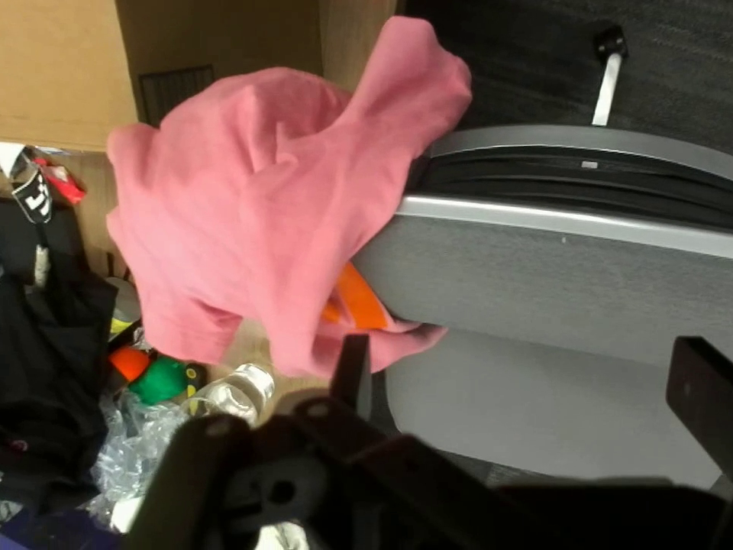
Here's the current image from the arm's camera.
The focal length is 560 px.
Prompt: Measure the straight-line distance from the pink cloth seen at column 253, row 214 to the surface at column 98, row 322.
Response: Measured point to point, the pink cloth seen at column 253, row 214 and the surface at column 98, row 322 are 61.9 centimetres apart.

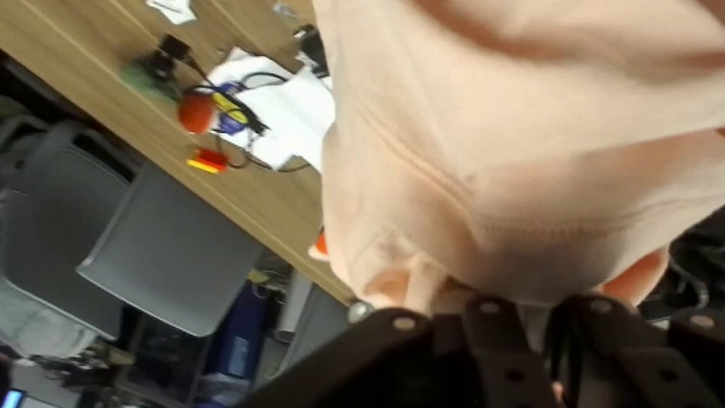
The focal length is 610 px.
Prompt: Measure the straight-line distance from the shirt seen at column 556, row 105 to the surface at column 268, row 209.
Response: Measured point to point, the shirt seen at column 556, row 105 and the surface at column 268, row 209 are 151.4 centimetres apart.

